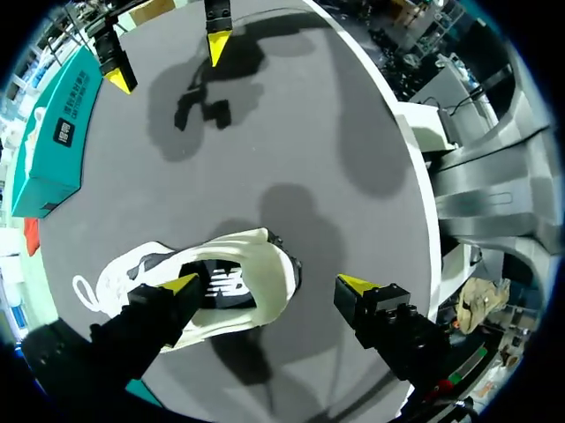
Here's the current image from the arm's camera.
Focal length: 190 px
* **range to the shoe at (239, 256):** 13.3cm
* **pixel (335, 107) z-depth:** 24.8cm
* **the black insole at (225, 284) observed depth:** 18.1cm
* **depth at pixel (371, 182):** 24.2cm
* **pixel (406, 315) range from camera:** 5.4cm
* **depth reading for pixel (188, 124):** 23.3cm
